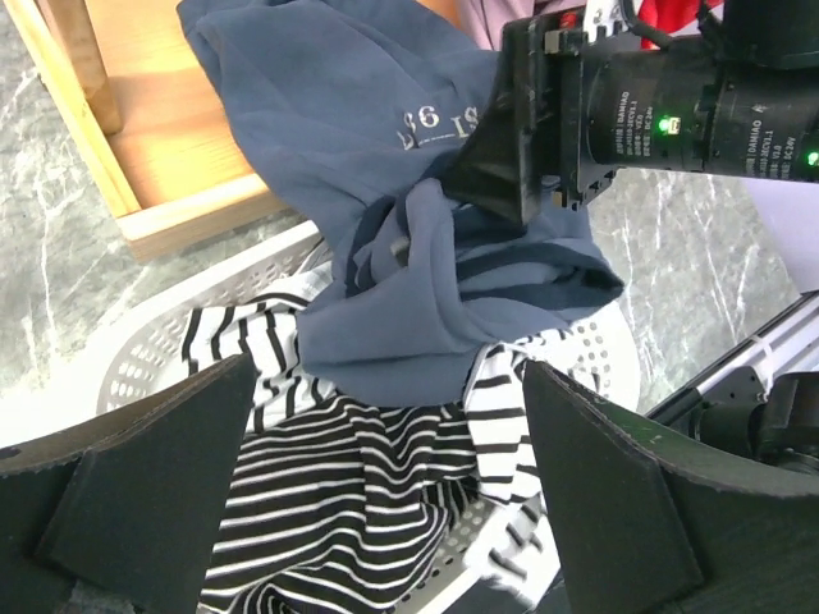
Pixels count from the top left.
Out of reach or not: with a 40 centimeters straight-line reach from the fingertips, is the laundry basket seen at x=135, y=352 out of reach?
Answer: no
Which way do we move the navy cloth seen at x=353, y=96 to line it up with the gripper, right or left in the photo?
Answer: right
Picture-wise, does getting the laundry basket seen at x=135, y=352 to the navy cloth seen at x=353, y=96 require moving it down or up?
Answer: up
